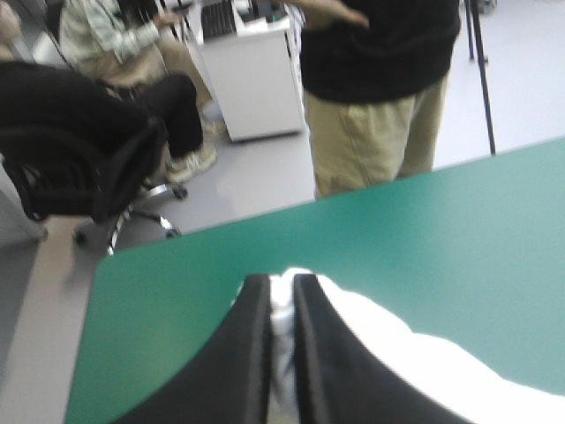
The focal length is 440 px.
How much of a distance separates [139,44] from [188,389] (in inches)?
87.75

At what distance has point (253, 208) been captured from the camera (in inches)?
83.04

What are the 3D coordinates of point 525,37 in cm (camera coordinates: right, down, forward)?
(150.2, -93.2, 268.8)

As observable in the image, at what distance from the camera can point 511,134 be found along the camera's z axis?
6.689 ft

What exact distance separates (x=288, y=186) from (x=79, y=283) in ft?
3.447

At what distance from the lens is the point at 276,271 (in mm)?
693

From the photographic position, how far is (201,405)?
0.205ft

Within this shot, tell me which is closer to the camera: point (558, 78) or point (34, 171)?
point (34, 171)

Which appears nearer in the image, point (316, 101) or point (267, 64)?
point (316, 101)

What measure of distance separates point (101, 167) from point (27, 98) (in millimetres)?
327

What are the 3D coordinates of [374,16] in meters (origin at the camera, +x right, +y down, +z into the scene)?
(0.176, -0.321, 0.811)

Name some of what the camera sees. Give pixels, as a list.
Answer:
- T-shirt (372,344)

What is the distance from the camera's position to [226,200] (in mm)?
2196

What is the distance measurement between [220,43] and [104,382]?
71.05 inches

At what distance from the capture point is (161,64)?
215.7 centimetres

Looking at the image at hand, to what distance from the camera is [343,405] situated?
2.42 inches

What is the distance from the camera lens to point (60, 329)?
178.1cm

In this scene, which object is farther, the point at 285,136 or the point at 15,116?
the point at 285,136
